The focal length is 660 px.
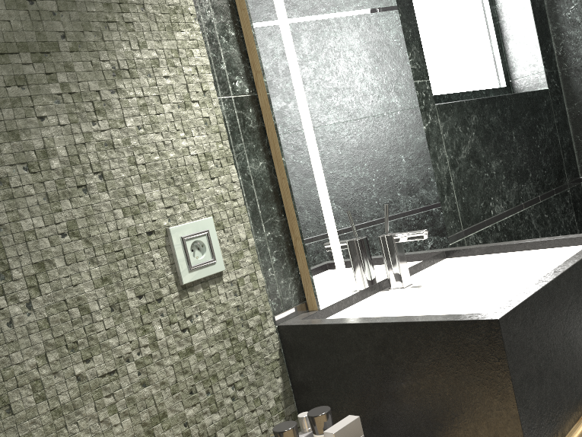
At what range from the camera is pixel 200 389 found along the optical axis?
1.50m

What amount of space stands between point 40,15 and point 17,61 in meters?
0.11

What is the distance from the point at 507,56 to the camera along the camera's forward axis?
3193mm

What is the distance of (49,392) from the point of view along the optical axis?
1270mm

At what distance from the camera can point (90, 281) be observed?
1.35 meters

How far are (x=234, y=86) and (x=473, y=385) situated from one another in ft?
2.99

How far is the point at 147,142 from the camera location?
4.85 feet

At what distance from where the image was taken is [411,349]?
55.1 inches

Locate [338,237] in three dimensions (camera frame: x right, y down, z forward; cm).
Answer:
(13, 5, 181)

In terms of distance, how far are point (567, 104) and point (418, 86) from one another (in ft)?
4.37

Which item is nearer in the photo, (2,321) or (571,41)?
(2,321)

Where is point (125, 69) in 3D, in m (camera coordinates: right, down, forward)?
(-0.35, -0.32, 1.47)

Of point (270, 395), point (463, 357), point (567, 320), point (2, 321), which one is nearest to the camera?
point (2, 321)

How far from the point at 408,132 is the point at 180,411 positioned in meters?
1.13

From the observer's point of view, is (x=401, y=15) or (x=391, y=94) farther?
(x=401, y=15)

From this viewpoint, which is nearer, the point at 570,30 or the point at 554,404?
the point at 554,404

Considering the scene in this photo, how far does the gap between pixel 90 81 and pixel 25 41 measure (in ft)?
0.45

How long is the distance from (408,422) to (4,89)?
1.05 metres

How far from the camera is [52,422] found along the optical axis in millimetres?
1265

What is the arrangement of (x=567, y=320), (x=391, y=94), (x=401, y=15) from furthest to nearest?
(x=401, y=15) > (x=391, y=94) > (x=567, y=320)

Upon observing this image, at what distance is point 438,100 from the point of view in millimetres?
2703

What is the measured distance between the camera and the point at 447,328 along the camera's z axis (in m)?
1.33

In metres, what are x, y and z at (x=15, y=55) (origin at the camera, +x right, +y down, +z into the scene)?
(-0.51, -0.31, 1.30)
